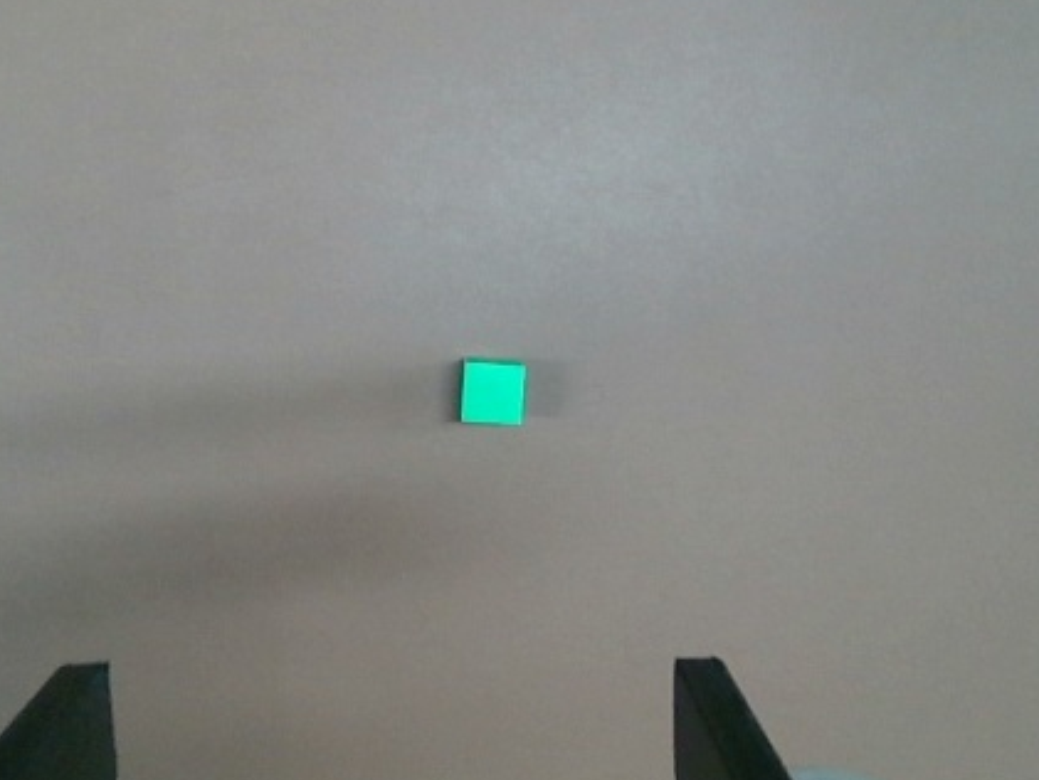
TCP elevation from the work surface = 43.1 cm
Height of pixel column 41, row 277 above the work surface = 0.0 cm
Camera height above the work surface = 59.0 cm
